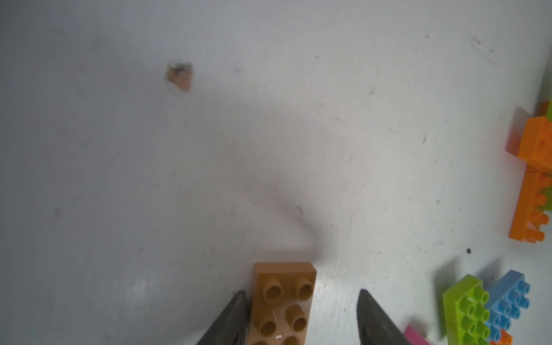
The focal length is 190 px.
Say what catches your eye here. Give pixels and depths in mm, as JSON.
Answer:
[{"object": "brown brick", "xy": [283, 301], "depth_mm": 91}]

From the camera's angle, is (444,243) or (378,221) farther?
(444,243)

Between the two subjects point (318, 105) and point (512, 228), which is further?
point (512, 228)

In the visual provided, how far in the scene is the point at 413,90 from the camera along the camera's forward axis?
12.1 centimetres

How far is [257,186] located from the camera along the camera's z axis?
91 mm

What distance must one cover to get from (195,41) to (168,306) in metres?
0.10

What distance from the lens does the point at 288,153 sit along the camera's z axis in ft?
0.31

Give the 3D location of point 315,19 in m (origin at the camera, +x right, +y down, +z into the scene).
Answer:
(0.012, -0.073, 0.092)

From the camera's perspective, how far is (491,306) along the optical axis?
159 millimetres

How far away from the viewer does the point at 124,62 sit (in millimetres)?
69

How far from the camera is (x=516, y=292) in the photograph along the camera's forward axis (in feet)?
0.55

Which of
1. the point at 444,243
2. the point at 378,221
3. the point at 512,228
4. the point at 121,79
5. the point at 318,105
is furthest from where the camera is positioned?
the point at 512,228

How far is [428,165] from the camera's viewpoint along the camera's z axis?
13.3 cm

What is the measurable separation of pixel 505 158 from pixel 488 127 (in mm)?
40

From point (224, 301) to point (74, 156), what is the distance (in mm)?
78

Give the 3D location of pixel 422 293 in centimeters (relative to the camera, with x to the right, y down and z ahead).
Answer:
(9.9, 7.7, 14.5)

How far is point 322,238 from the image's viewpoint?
4.17 inches

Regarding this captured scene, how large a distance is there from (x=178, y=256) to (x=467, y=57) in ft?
0.71
